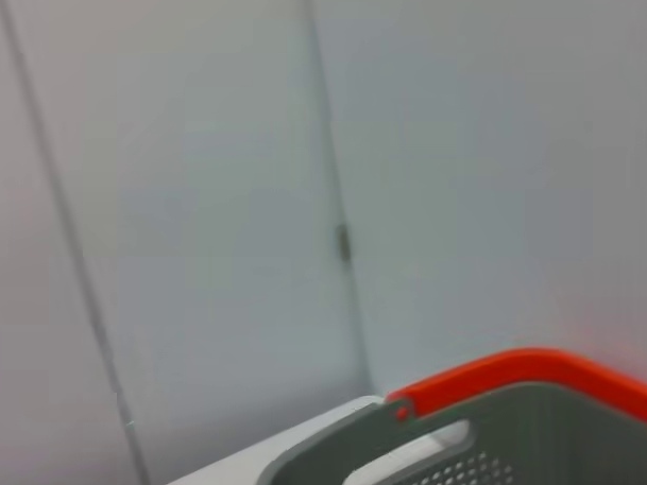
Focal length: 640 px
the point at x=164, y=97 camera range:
67.9 cm
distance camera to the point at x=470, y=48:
50.1 cm
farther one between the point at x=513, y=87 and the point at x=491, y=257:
The point at x=491, y=257
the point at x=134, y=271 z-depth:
72.0 cm
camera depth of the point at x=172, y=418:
78.5 cm
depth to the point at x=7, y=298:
68.6 cm
